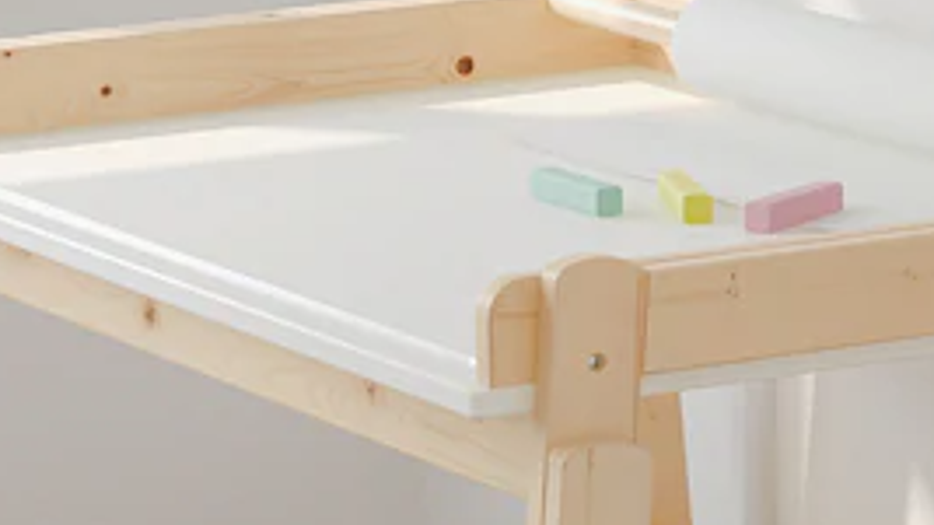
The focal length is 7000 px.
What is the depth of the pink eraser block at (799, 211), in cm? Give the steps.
Edges: (741, 221), (845, 197)
Physical size ≈ 6.3 cm
Size in pixels = √((845 − 741)² + (221 − 197)²) = 107 px
Depth = focal length × physical size ÷ size in pixels = 7000 × 6.3 ÷ 107 = 412.1 cm
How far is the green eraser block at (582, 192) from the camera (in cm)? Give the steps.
Edges: (529, 179), (624, 204)
Physical size ≈ 6.0 cm
Size in pixels = √((624 − 529)² + (204 − 179)²) = 98 px
Depth = focal length × physical size ÷ size in pixels = 7000 × 6.0 ÷ 98 = 428.6 cm
